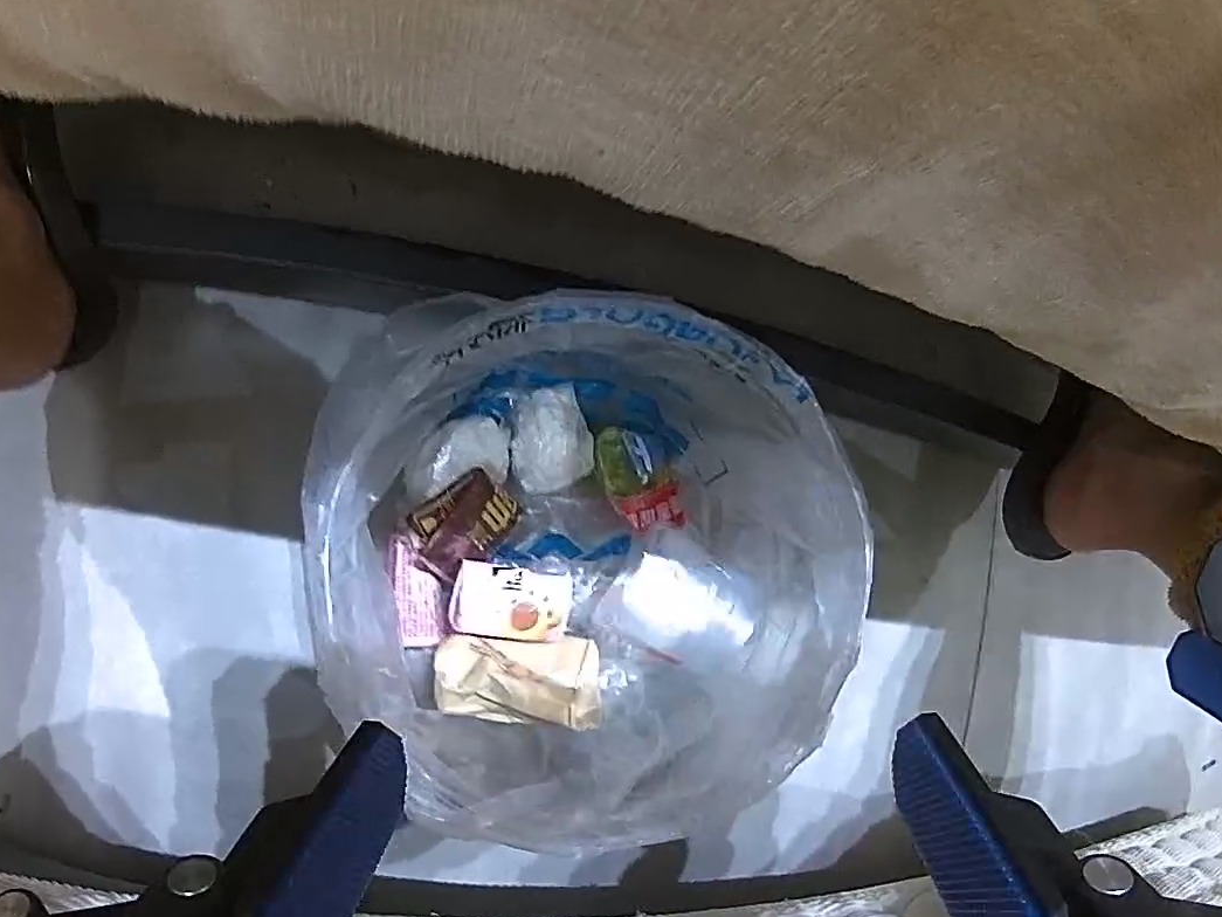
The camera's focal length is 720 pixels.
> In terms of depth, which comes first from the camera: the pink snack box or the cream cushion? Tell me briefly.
The cream cushion, I think.
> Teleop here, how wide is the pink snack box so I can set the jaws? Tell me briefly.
Roughly 40 mm.
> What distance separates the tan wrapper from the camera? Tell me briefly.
Around 388 mm.
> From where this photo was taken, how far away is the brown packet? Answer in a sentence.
The depth is 365 mm.
